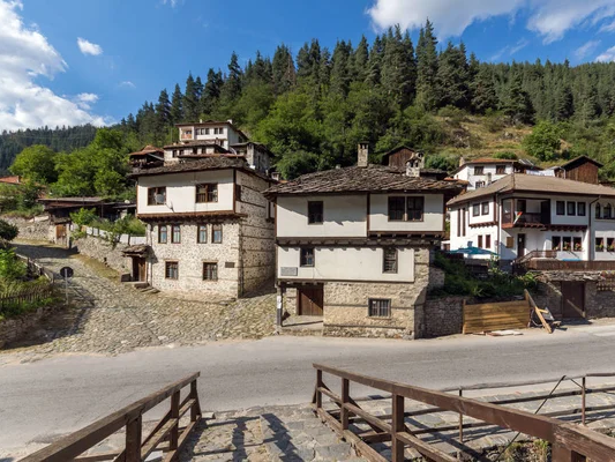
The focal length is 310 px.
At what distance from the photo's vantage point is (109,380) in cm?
1183

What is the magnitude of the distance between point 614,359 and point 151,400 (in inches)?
720

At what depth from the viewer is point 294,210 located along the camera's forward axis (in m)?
18.1

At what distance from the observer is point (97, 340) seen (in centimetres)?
1632

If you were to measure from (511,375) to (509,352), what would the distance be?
3.26 meters

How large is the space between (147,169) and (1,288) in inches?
470

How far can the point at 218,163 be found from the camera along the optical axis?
2262 cm

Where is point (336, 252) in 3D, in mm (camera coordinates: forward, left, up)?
(17491, -1652, -1194)

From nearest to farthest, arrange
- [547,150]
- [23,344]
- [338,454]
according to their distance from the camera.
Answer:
1. [338,454]
2. [23,344]
3. [547,150]

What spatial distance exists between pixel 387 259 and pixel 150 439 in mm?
14009

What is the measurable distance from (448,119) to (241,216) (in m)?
70.3

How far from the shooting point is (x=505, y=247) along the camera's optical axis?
86.5 ft

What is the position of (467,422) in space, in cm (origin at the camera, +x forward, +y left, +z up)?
(701, -368, -436)

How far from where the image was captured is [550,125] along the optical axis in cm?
6810

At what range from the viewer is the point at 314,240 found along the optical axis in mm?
17777

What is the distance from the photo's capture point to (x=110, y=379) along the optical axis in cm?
1194

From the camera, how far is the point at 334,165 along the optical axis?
2028 inches

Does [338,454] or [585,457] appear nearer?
[585,457]

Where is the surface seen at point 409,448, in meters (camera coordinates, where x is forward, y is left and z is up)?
(5.70, -1.89, -4.02)

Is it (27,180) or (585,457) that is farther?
(27,180)

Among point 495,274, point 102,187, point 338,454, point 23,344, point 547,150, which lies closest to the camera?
point 338,454

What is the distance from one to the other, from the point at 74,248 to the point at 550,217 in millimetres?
46936

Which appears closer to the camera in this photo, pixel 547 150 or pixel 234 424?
pixel 234 424
